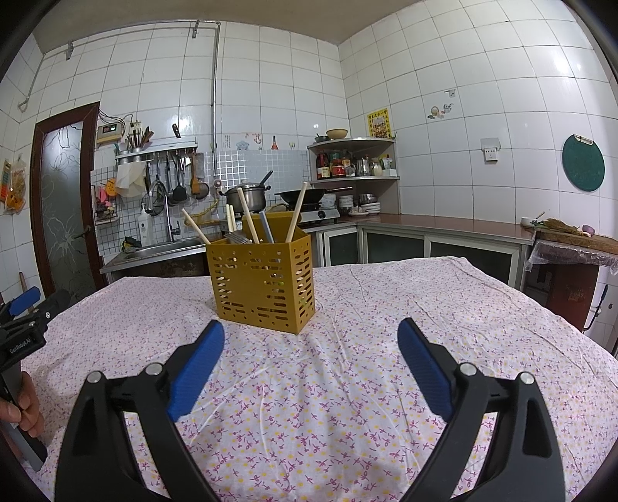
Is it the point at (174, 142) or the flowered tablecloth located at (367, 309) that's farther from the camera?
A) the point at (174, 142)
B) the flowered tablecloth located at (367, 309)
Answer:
A
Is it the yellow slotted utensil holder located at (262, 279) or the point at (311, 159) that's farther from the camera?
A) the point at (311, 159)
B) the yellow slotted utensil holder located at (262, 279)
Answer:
A
